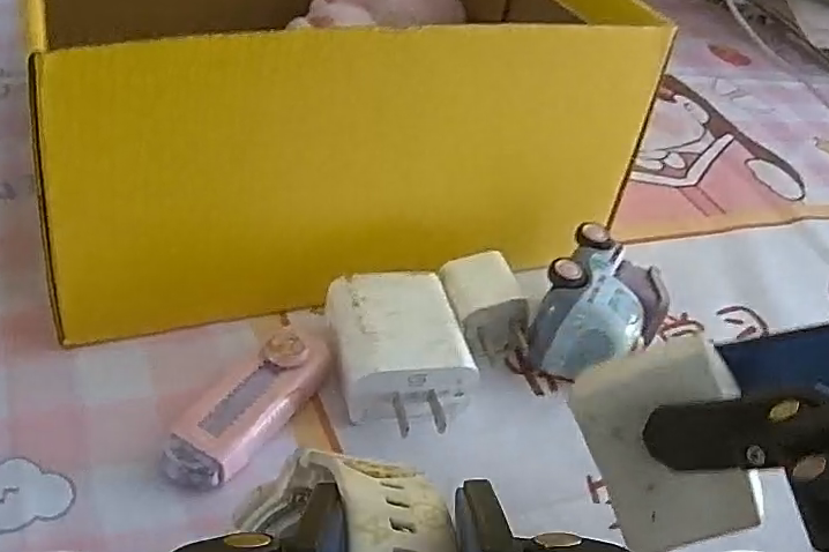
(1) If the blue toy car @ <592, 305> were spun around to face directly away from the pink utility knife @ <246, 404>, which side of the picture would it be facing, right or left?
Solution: Right.
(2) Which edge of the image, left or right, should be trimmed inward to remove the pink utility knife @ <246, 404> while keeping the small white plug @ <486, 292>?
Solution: Left.
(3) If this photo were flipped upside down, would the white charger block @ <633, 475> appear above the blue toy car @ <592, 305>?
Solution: Yes.
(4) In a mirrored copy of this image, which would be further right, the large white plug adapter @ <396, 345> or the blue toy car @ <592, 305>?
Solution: The large white plug adapter.
